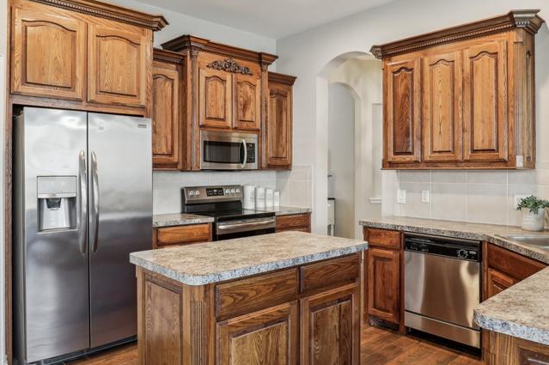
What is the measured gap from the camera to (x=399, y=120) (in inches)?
152

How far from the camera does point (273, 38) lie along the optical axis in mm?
5610

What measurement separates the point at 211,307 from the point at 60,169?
182 cm

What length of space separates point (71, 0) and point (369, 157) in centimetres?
438

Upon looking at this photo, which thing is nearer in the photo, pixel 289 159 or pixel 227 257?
pixel 227 257

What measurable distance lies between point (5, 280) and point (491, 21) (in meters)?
3.91

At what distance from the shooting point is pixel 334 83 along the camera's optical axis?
6172 mm

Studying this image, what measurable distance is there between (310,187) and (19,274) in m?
3.14

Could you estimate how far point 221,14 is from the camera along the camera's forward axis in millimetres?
4702

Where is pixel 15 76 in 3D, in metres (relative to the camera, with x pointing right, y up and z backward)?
(-1.78, 0.73, -2.96)

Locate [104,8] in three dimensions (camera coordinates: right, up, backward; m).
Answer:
(-1.33, 1.36, -3.33)

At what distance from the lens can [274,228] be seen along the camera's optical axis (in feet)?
15.6

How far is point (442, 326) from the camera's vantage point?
3386mm

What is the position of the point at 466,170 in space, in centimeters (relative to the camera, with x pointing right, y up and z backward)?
(161, 10, -362)

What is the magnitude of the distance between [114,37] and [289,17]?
2110 millimetres

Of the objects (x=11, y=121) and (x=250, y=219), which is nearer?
(x=11, y=121)

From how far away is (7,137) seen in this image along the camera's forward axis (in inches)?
115

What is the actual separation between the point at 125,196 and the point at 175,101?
51.2 inches

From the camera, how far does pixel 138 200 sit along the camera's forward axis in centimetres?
348

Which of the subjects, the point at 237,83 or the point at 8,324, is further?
the point at 237,83

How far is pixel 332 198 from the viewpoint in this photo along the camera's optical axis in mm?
6821

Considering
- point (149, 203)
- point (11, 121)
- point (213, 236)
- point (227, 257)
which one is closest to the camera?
point (227, 257)

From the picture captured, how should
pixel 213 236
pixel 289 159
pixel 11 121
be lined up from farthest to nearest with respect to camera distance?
pixel 289 159, pixel 213 236, pixel 11 121
